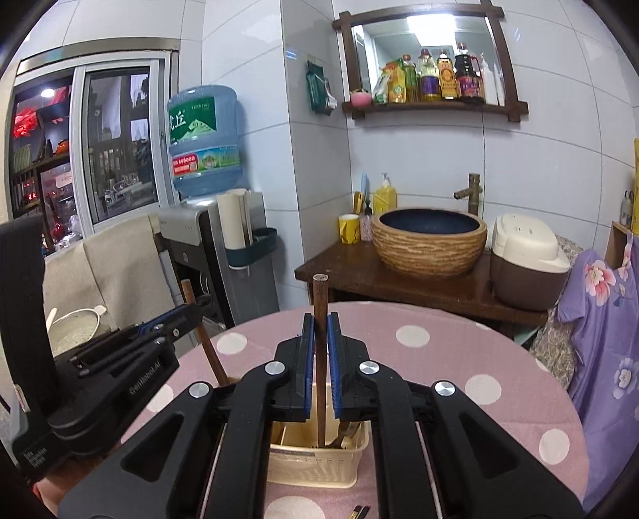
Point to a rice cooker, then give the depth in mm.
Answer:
(527, 260), 396 mm

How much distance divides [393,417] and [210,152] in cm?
81.0

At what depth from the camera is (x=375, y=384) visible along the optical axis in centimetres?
6.9

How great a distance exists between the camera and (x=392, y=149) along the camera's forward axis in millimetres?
927

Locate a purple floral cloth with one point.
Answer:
(603, 319)

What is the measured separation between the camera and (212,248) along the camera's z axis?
0.709 metres

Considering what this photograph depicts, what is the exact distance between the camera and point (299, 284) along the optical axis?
0.931 meters

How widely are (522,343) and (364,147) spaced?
959 mm

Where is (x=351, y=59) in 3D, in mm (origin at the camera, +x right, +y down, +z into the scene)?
(137, -867, 811)

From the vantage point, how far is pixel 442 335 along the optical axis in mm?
445

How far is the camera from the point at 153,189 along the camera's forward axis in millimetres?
830

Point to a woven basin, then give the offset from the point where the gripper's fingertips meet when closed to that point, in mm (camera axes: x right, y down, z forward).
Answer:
(429,240), offset (274, -80, 445)

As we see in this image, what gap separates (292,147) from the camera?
0.726 metres

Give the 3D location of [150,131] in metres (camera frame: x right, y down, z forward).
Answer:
(-0.690, -0.514, 0.727)

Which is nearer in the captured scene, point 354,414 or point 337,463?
point 354,414

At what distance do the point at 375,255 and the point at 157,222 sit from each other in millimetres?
857

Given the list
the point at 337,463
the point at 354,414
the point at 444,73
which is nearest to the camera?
the point at 354,414

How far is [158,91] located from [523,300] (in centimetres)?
143.7

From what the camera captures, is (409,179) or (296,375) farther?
(409,179)

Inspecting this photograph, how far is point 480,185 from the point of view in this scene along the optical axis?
78.4 centimetres
